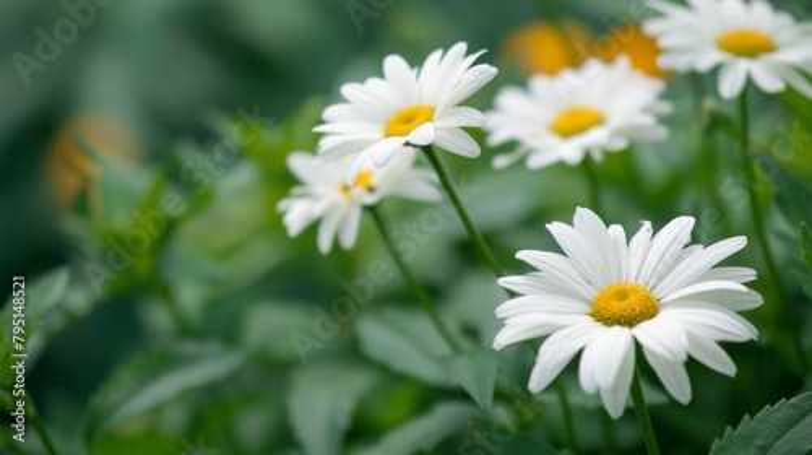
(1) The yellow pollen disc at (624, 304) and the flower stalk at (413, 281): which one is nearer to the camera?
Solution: the yellow pollen disc
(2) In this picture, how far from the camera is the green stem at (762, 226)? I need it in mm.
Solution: Approximately 492 mm.
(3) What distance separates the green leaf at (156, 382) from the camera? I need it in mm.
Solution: About 519 mm from the camera.
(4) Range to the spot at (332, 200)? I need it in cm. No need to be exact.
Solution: Close to 49 cm.
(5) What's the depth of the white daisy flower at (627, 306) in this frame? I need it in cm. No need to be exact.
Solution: Its depth is about 40 cm.
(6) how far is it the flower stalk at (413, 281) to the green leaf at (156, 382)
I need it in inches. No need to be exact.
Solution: Looks like 4 in.
